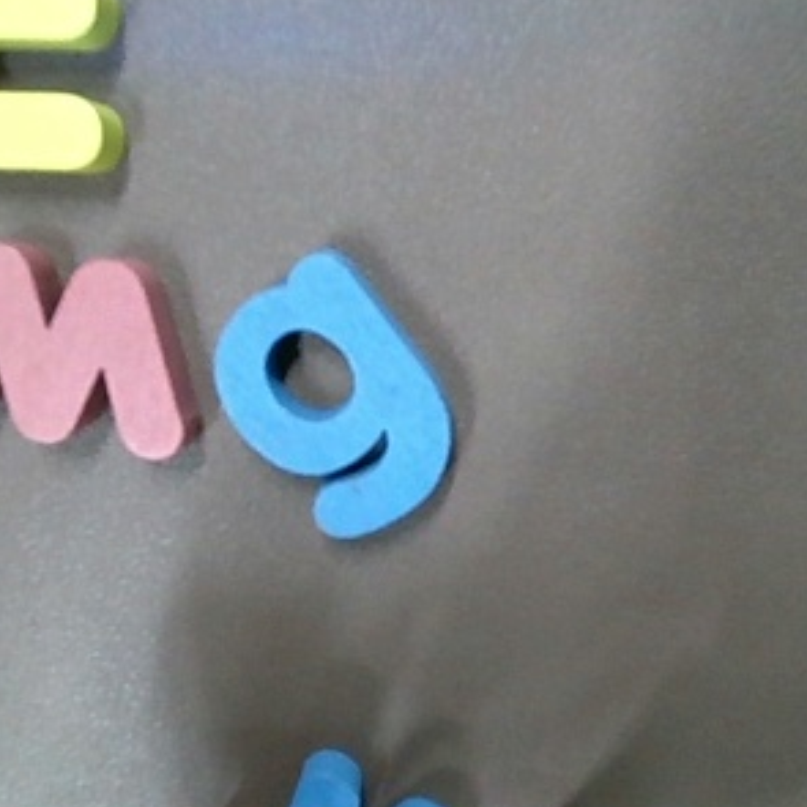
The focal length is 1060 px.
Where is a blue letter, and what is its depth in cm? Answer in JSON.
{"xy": [381, 444], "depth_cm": 13.5}
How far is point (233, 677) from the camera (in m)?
0.147
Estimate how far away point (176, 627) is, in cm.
14.5
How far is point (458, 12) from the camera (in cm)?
12.7
